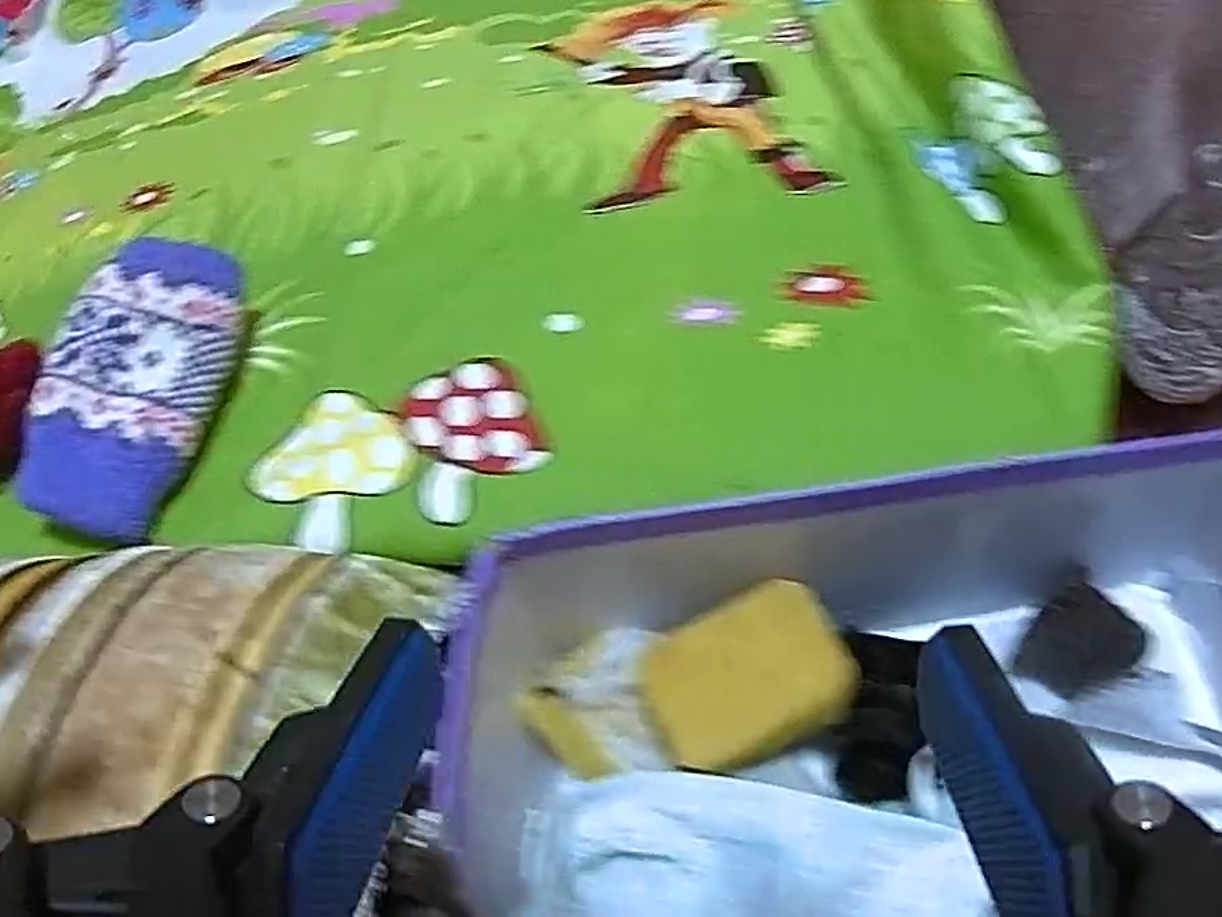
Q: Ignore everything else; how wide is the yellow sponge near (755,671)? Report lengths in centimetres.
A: 6.9 cm.
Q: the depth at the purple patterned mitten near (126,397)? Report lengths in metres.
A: 0.281 m.
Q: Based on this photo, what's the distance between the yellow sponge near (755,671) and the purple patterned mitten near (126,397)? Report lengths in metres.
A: 0.257 m.
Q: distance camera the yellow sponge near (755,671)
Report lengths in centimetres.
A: 27.9 cm.
